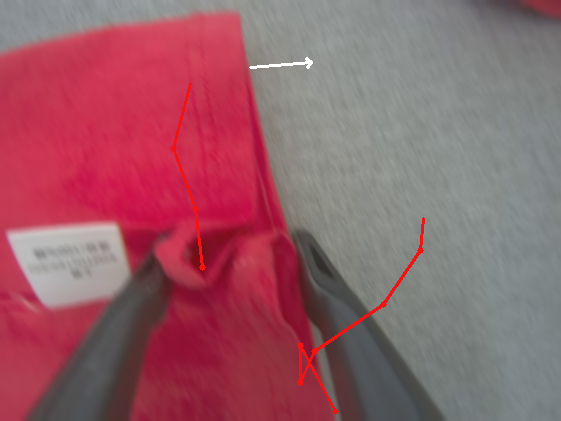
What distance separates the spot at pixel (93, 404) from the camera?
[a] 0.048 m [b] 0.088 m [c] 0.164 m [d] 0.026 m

a

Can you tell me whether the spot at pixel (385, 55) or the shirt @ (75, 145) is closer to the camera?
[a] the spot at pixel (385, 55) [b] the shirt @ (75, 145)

b

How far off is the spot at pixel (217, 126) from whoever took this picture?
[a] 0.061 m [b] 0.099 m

b

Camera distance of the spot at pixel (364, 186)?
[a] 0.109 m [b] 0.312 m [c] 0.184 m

a

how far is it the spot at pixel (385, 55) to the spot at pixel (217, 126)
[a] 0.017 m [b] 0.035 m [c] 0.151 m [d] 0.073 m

d

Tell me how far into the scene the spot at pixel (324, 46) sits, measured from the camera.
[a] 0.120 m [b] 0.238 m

a

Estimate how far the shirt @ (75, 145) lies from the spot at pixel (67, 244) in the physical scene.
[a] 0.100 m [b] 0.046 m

b

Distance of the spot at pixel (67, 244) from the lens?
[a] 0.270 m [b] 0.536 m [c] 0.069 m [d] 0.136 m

c

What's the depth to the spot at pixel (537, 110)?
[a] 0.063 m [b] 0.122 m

b

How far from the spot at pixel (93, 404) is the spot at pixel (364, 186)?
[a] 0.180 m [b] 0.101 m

b

